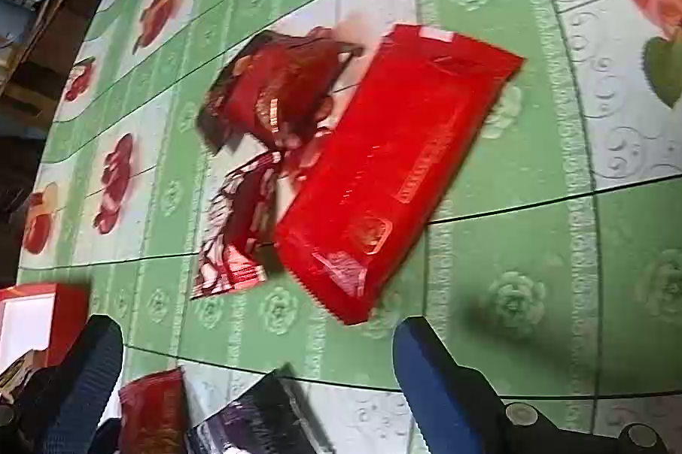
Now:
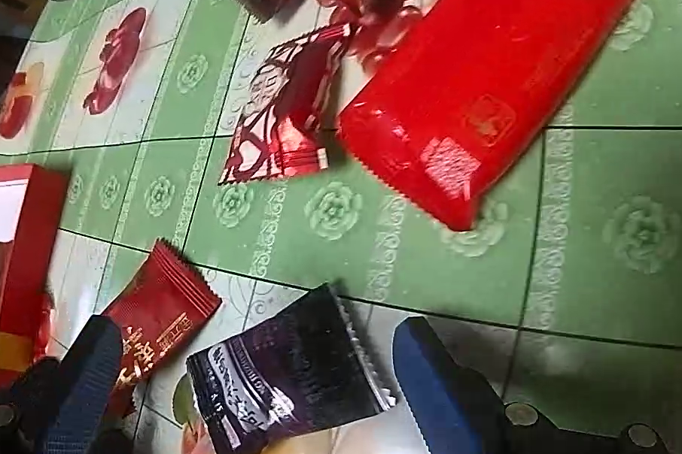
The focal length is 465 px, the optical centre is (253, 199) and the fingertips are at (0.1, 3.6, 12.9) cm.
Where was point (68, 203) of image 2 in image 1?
[91, 313]
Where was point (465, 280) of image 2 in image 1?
[374, 357]
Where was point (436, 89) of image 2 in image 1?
[333, 209]
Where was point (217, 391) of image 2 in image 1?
out of view
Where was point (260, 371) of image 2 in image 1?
[231, 440]
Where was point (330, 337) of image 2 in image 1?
[280, 410]
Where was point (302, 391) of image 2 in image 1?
[263, 452]
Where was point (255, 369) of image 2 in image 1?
[227, 439]
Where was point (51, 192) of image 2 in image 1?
[75, 303]
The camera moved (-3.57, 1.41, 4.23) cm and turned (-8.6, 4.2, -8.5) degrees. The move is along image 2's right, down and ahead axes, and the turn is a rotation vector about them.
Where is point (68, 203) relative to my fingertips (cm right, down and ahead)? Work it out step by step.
In image 1: (91, 313)
Lens distortion: too large to triangulate
Estimated depth: about 29.5 cm
Right of the camera: about -12.4 cm
Down from the camera: about 0.2 cm
From the fingertips = (right, down, depth) - fingertips = (-12.4, 0.2, 29.5) - (0.1, 3.6, 12.9) = (-12.5, -3.4, 16.6) cm
Would closing now pinch that exact spot? no
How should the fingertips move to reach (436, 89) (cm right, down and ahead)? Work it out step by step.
In image 1: (333, 209)
Lens distortion: too large to triangulate
Estimated depth: about 12.5 cm
Right of the camera: about 5.3 cm
Down from the camera: about -3.2 cm
From the fingertips = (right, down, depth) - fingertips = (5.3, -3.2, 12.5) - (0.1, 3.6, 12.9) = (5.2, -6.8, -0.4) cm
Would closing now pinch that exact spot? no
